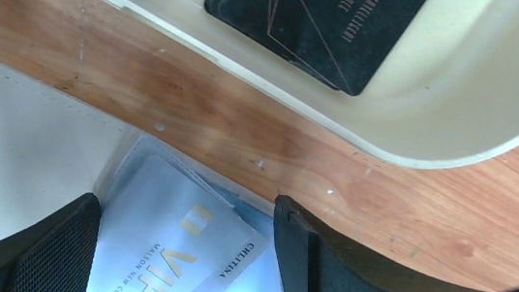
In a per-half count of items, which half's total, right or left, does the pale blue credit card at x=174, y=270 not add to?
[1] left [2] right
2
If the camera pans left, does the smooth oval dish at x=416, y=149 leave the frame earlier or later than whatever is at the centre right now?
[1] later [2] earlier
2
Right or left: which direction should I push the smooth oval dish at x=416, y=149 to close its gap with the photo's centre line?
[1] left [2] right
1
Which way must the camera pan, left or right, for the pale blue credit card at x=174, y=270 to arrive at the middle of the frame?
[1] left [2] right
1
